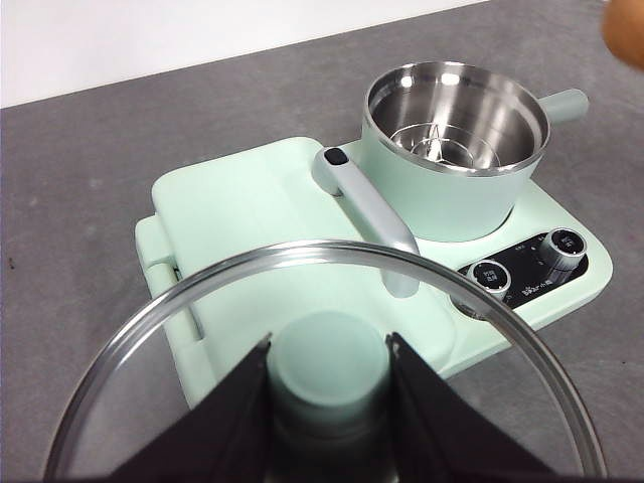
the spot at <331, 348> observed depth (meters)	0.108
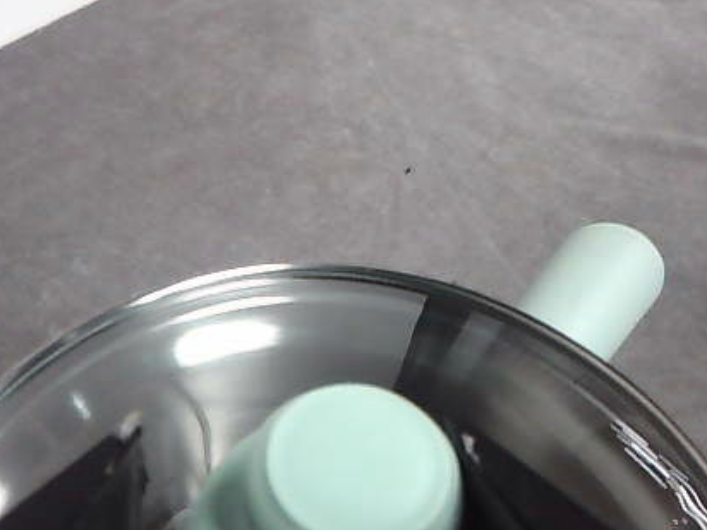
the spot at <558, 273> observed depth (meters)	0.236
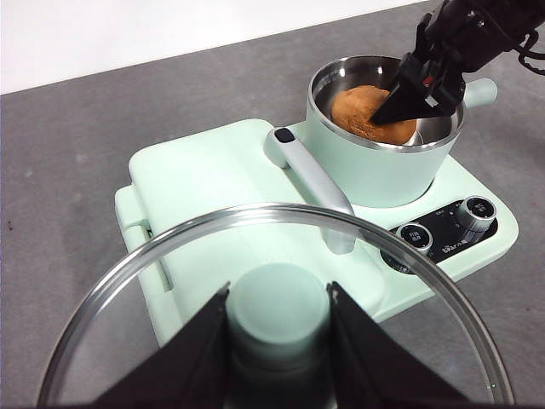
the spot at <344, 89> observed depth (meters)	0.431
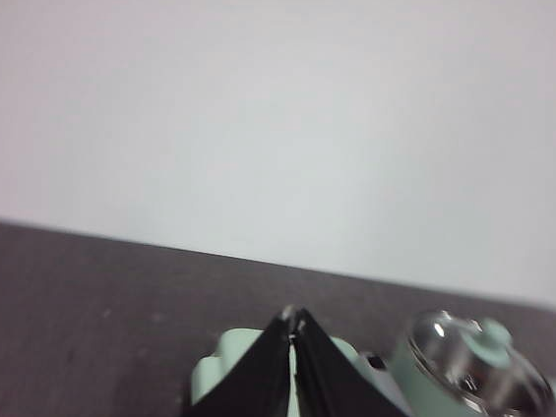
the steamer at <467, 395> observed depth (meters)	0.402
